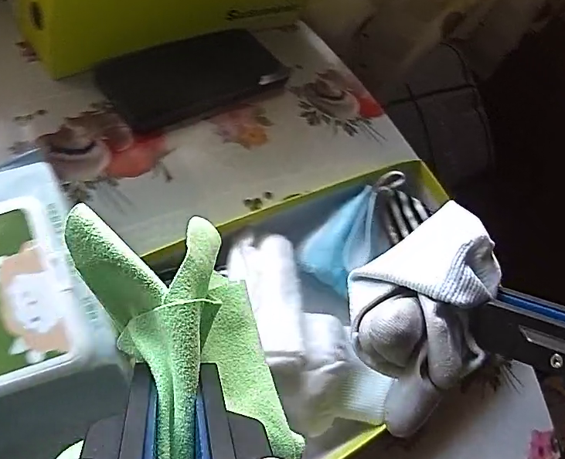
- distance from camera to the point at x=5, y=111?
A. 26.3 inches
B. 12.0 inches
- B. 12.0 inches
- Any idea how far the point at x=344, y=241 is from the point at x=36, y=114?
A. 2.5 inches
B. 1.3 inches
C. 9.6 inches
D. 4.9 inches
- C. 9.6 inches
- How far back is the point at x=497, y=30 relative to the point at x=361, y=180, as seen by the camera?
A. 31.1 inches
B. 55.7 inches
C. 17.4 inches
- C. 17.4 inches
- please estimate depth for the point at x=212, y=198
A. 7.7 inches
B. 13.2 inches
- B. 13.2 inches
